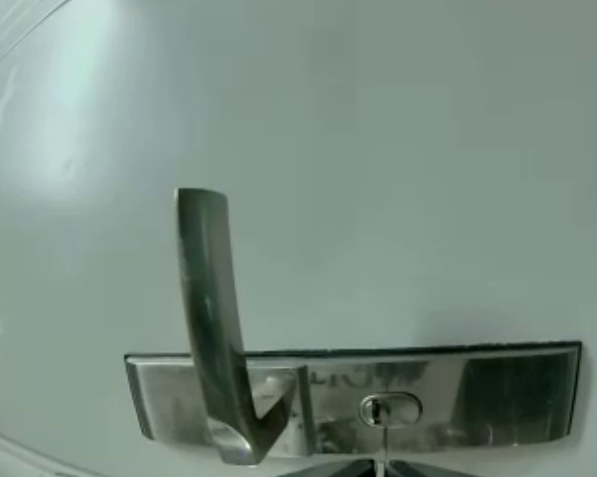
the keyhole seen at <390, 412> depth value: 13.4 cm.
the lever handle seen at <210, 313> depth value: 12.9 cm.
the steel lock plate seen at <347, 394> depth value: 14.2 cm.
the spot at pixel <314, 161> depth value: 17.3 cm.
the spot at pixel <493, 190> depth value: 14.2 cm.
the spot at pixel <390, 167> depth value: 16.0 cm.
